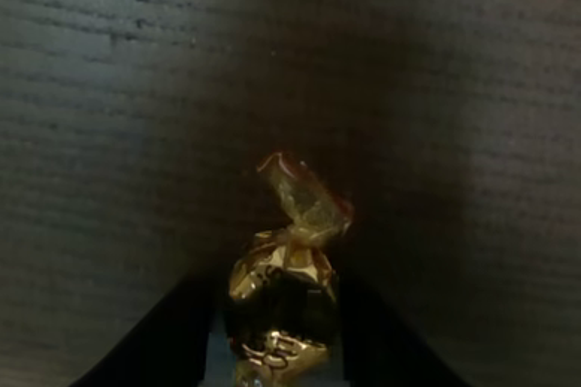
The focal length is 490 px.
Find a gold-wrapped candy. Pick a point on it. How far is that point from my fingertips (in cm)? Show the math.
Where the fingertips would meet: at (286, 272), depth ≈ 9.8 cm
Gold-wrapped candy: at (281, 289), depth ≈ 7.9 cm
Ahead = object depth - fingertip depth = 7.9 - 9.8 = -1.9 cm
Right of the fingertips ≈ -0.1 cm
Down from the fingertips ≈ -0.3 cm
Distance = sqrt(ahead^2 + right^2 + down^2) = sqrt((-1.9)^2 + (-0.1)^2 + (-0.3)^2) = 1.9 cm
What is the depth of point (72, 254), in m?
0.094
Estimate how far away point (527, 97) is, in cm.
8.4
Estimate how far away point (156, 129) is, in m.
0.087
